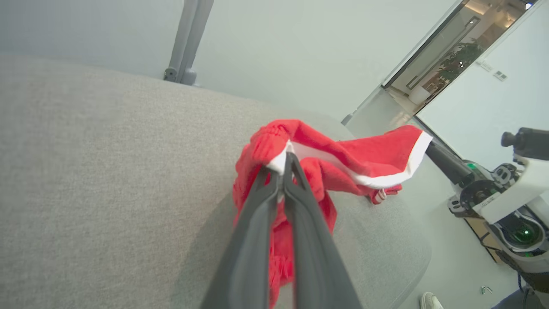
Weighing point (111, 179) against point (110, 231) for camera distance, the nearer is point (110, 231).
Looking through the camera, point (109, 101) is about 28.5 centimetres away.
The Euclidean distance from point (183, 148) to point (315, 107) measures 89.0 centimetres.
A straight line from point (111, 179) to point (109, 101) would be 13.3 centimetres long.
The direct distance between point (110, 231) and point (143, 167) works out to 7.7 centimetres.
